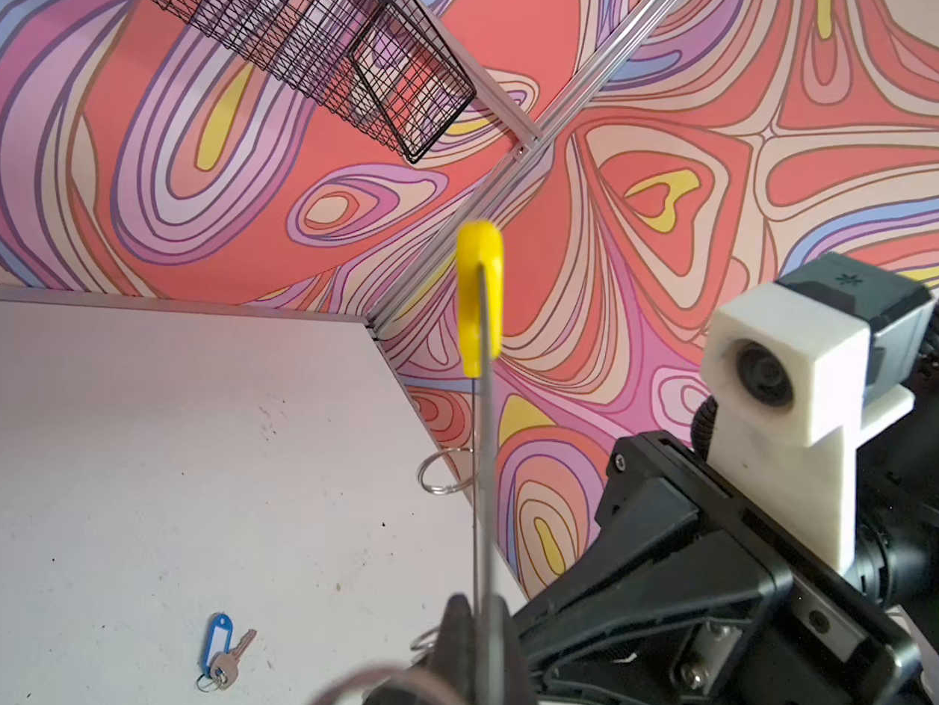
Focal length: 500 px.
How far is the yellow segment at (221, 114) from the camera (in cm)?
54.5
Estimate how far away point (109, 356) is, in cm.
54.5
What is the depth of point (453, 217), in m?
0.930
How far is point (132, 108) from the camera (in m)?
0.485
